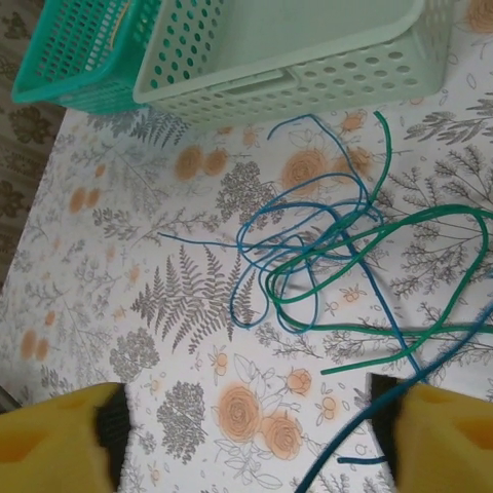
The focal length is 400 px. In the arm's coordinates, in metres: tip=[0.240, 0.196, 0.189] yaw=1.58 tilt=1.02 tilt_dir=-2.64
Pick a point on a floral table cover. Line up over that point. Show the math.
Floral table cover: pixel (108, 300)
Where the gripper would land: (442, 407)
Error right in the picture ≈ -0.323 m
Error up in the picture ≈ 0.119 m
Picture right, in the arm's axes = (cos(yaw), sin(yaw)) = (cos(1.58), sin(1.58)) = (-0.009, 1.000)
Picture up, in the arm's axes = (-sin(yaw), cos(yaw)) = (-1.000, -0.009)
Move = error right * picture right + error up * picture up = -0.323 * (-0.009, 1.000) + 0.119 * (-1.000, -0.009) = (-0.116, -0.324) m
Goal = tip + move = (0.240, 0.196) + (-0.116, -0.324) = (0.124, -0.128) m
Length of the move = sqrt((-0.116)^2 + (-0.324)^2) = 0.344 m
Lined up before moving (within 0.02 m)? 0.344 >= 0.02, so no
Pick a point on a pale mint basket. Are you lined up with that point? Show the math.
Pale mint basket: pixel (236, 81)
Where the gripper would land: (442, 407)
Error right in the picture ≈ -0.078 m
Error up in the picture ≈ 0.223 m
Picture right, in the arm's axes = (cos(yaw), sin(yaw)) = (cos(1.58), sin(1.58)) = (-0.009, 1.000)
Picture up, in the arm's axes = (-sin(yaw), cos(yaw)) = (-1.000, -0.009)
Move = error right * picture right + error up * picture up = -0.078 * (-0.009, 1.000) + 0.223 * (-1.000, -0.009) = (-0.222, -0.080) m
Goal = tip + move = (0.240, 0.196) + (-0.222, -0.080) = (0.018, 0.116) m
Length of the move = sqrt((-0.222)^2 + (-0.080)^2) = 0.236 m
Lined up (within 0.02 m)? 0.236 >= 0.02, so no
